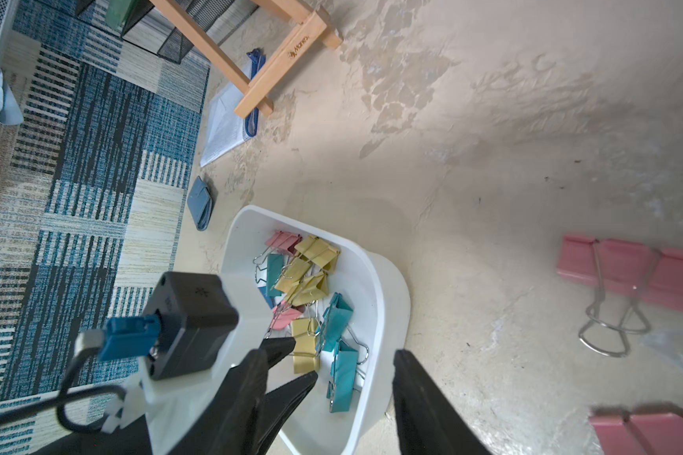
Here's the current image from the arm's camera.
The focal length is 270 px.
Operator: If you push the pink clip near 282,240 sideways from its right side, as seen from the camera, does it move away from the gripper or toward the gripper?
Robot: Away from the gripper.
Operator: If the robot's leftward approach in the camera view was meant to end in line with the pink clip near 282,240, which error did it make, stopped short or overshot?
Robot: Stopped short.
